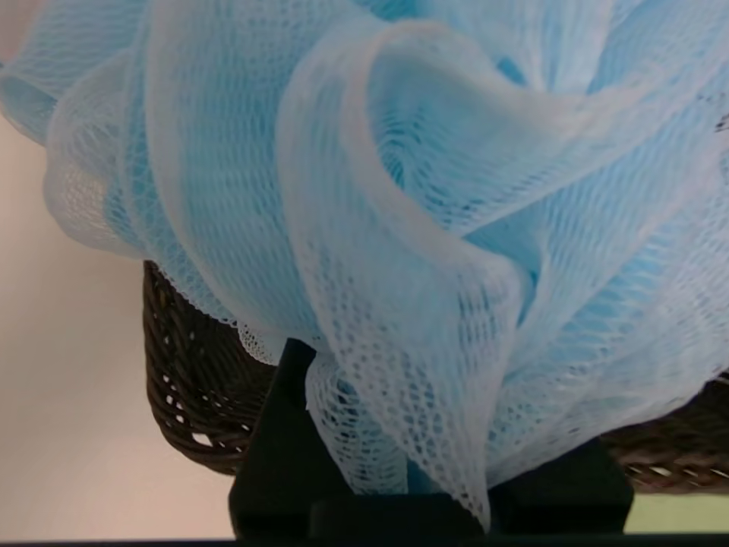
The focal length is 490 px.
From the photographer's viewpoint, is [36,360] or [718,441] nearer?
[718,441]

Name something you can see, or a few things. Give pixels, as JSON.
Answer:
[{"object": "pouf", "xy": [418, 213]}]

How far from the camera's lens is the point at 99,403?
27.8 centimetres

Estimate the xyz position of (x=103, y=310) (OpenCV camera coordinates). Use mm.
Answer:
(-155, 22, 287)

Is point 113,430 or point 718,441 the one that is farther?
point 113,430

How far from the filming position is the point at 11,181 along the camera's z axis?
298mm

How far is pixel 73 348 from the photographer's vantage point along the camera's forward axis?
283 mm

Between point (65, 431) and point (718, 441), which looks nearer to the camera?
point (718, 441)

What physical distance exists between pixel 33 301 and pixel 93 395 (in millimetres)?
68

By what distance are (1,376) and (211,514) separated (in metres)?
0.147

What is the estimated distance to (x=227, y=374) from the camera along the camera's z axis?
0.210 metres

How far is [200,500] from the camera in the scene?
10.70 inches

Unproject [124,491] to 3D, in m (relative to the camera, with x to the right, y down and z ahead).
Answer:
(-0.136, 0.123, 0.271)

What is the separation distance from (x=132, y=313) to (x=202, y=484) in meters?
0.107

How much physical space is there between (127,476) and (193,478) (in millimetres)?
37

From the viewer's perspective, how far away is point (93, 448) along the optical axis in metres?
0.274

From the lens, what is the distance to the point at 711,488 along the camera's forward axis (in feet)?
0.621

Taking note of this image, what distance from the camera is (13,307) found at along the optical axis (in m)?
0.285
